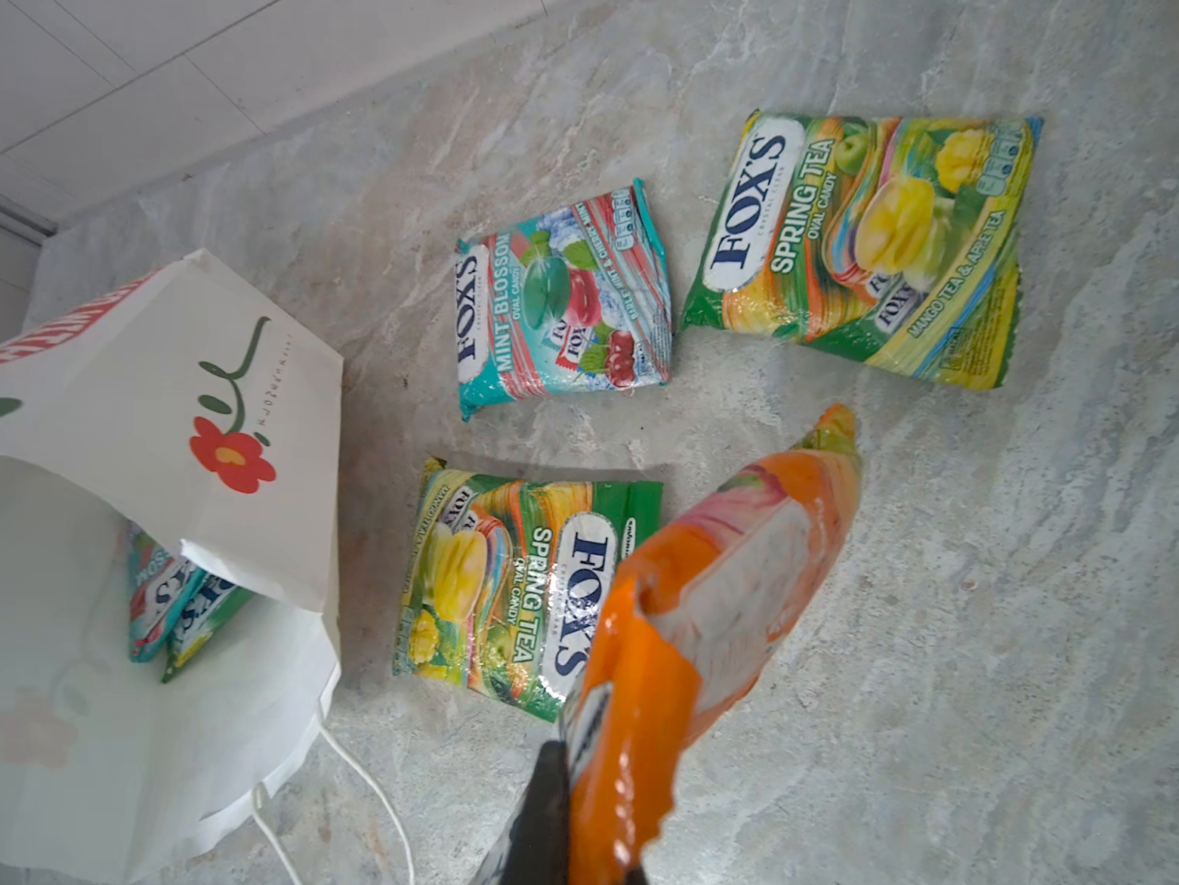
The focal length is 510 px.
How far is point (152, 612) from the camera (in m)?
0.340
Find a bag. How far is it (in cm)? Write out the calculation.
Location: (859, 258)
Edge pixels: (842, 356), (892, 118)
Size in pixels = √((892 − 842)² + (356 − 118)²) = 243 px
Actual size ≈ 12.1 cm
Distance = focal length × actual size ÷ size in pixels = 510 × 12.1 ÷ 243 = 25.4 cm
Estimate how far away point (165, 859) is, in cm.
26.0
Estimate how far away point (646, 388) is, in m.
0.324
